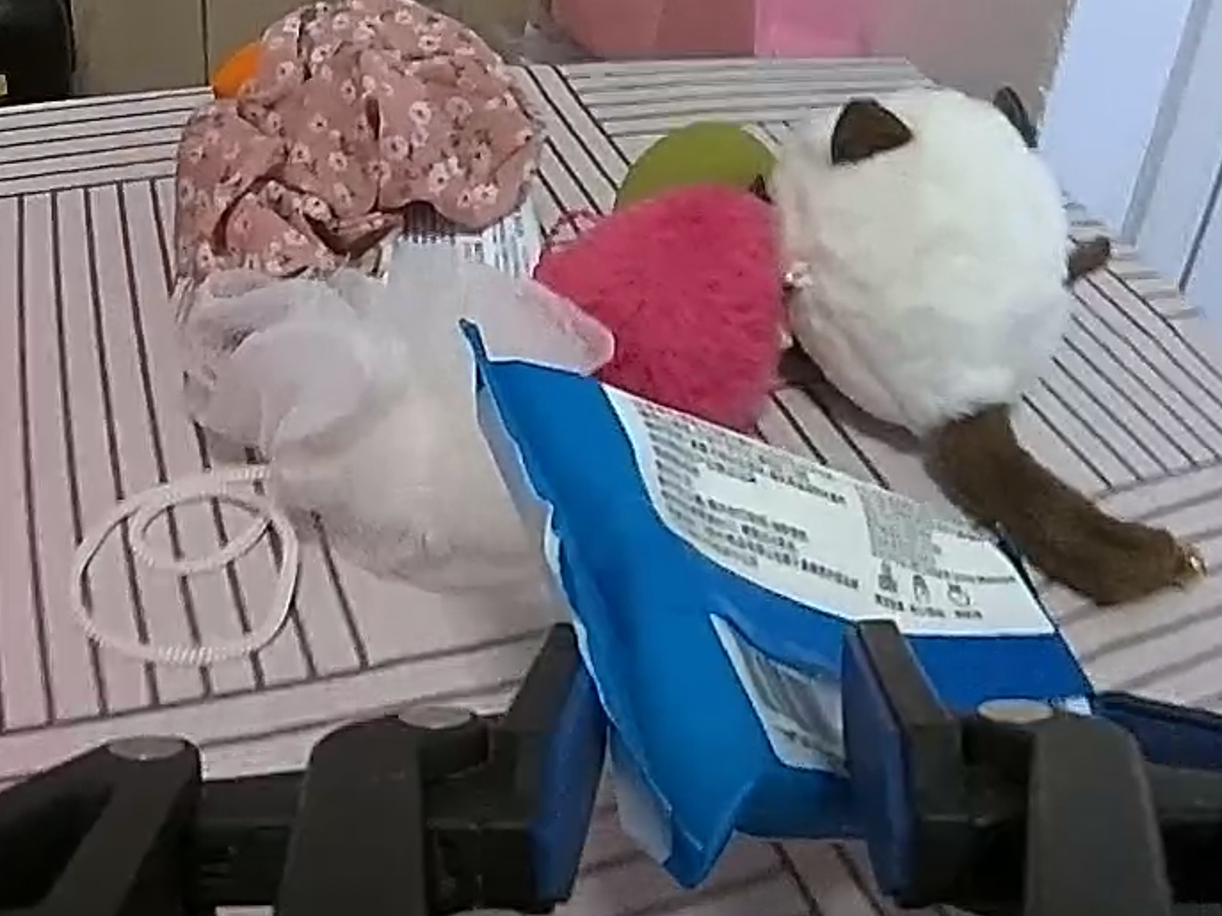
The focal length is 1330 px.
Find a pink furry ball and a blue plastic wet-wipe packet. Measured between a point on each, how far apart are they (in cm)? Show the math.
Pink furry ball: pixel (682, 276), depth ~ 29.8 cm
Blue plastic wet-wipe packet: pixel (712, 566), depth ~ 17.0 cm
Gap in the image plane ~ 4.5 cm
Depth gap = 29.8 - 17.0 = 12.8 cm
Straight-line distance = sqrt(gap in the image plane**2 + depth gap**2) = sqrt(4.5**2 + 12.8**2) = 13.6 cm
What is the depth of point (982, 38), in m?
0.730
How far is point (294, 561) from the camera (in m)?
0.255
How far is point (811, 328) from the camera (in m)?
0.311
